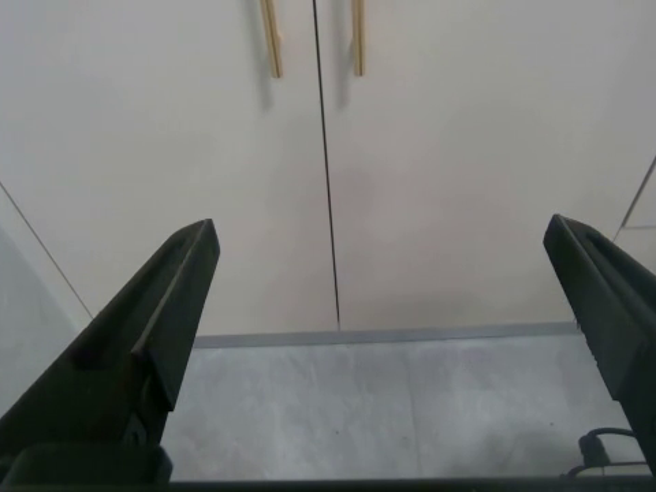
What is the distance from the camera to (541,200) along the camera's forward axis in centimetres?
56.2

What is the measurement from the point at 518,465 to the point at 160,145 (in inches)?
26.31

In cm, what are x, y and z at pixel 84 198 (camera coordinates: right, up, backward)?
(-29.2, 5.6, -54.9)

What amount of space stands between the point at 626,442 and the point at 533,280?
11.81 inches

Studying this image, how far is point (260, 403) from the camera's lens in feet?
2.48

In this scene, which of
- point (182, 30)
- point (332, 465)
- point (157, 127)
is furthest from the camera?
point (332, 465)

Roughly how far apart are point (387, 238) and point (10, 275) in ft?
1.62

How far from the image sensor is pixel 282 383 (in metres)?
0.78

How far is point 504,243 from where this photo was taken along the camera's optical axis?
613mm

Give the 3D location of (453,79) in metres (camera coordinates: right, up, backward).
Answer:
(0.129, 0.171, -0.455)

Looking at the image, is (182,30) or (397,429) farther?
(397,429)

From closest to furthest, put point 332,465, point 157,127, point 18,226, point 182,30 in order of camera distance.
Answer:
point 182,30, point 157,127, point 18,226, point 332,465

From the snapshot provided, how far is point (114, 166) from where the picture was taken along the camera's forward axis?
519 millimetres

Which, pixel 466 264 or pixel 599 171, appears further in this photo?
pixel 466 264

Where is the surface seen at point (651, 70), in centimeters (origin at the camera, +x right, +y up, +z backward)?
(33.8, 18.4, -44.9)

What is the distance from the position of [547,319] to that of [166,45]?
26.44 inches

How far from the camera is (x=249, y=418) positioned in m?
0.74

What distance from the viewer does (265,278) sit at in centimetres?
64.6

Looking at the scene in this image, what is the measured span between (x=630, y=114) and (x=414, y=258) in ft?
1.02

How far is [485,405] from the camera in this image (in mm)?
731

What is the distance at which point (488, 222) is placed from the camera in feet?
1.92

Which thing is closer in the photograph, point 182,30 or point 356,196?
point 182,30

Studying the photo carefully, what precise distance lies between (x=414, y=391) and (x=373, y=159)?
43.4 centimetres
